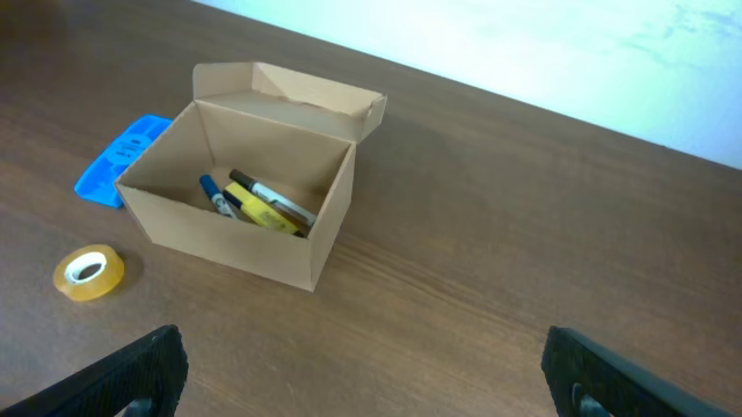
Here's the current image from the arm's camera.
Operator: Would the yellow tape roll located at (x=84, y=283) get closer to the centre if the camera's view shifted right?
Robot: No.
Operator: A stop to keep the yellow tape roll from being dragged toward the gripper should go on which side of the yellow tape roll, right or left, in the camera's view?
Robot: Right.
